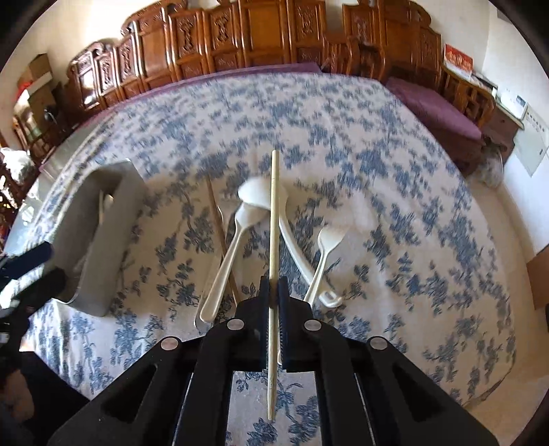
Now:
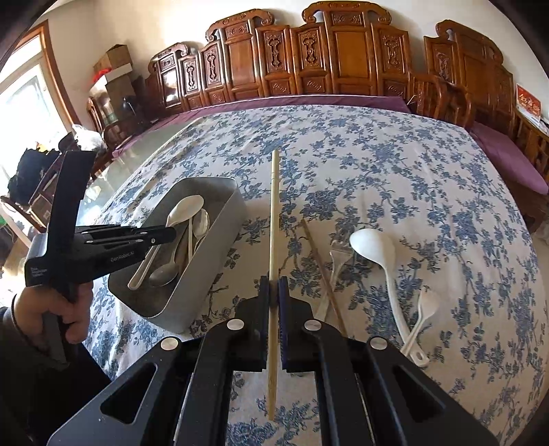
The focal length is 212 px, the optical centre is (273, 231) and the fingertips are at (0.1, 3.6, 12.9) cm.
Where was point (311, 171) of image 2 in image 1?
[205, 138]
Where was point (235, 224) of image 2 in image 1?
[135, 202]
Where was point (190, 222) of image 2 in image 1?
[101, 211]
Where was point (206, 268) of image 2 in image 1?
[111, 247]
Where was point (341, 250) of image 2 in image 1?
[229, 203]
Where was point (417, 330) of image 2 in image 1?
[321, 268]
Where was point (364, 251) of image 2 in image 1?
[252, 199]
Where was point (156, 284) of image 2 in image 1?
[77, 275]
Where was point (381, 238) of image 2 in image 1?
[270, 184]
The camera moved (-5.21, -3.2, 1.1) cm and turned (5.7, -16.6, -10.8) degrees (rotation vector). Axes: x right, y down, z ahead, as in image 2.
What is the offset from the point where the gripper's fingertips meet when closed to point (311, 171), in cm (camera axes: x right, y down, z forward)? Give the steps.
In image 1: (205, 138)
Lens distortion: too large to triangulate
Depth by eye ≈ 34.7 cm
Right of the camera ≈ 6.5 cm
Down from the camera ≈ -10.3 cm
Offset = (right, down, depth) − fingertips = (6.5, -10.3, 34.7) − (0.1, 3.6, 12.9) = (6.4, -13.9, 21.8) cm
Between the fingers? no
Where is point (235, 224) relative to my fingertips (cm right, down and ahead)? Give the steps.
In image 1: (135, 202)
Lens distortion: too large to triangulate
Depth by eye ≈ 27.5 cm
Right of the camera = (x − centre x) × depth ÷ focal length = (235 − 273) × 27.5 ÷ 212 = -4.9 cm
Down from the camera = (y − centre y) × depth ÷ focal length = (224 − 231) × 27.5 ÷ 212 = -0.9 cm
Offset = (right, down, depth) − fingertips = (-4.9, -0.9, 27.5) − (0.1, 3.6, 12.9) = (-5.0, -4.5, 14.6) cm
Between the fingers? no
